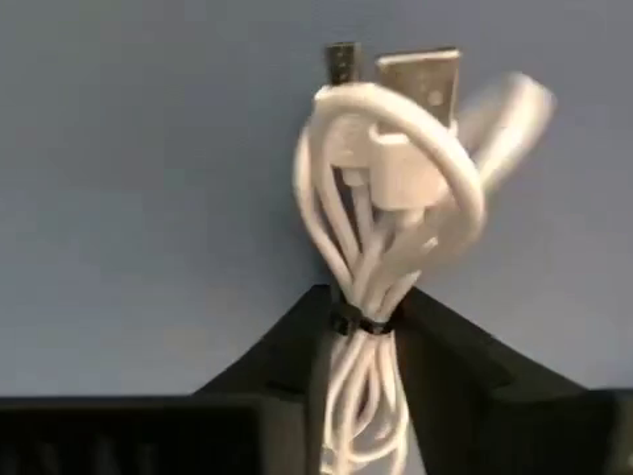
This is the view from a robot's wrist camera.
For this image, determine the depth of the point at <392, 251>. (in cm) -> Approx. 9.0 cm
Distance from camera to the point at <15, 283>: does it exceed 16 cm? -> No
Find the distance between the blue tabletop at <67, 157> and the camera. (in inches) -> Approx. 3.7 in
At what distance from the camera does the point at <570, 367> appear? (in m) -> Approx. 0.135 m
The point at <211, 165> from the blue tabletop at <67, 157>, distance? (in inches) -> Approx. 1.2 in
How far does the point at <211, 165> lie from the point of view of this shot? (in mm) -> Approx. 97 mm
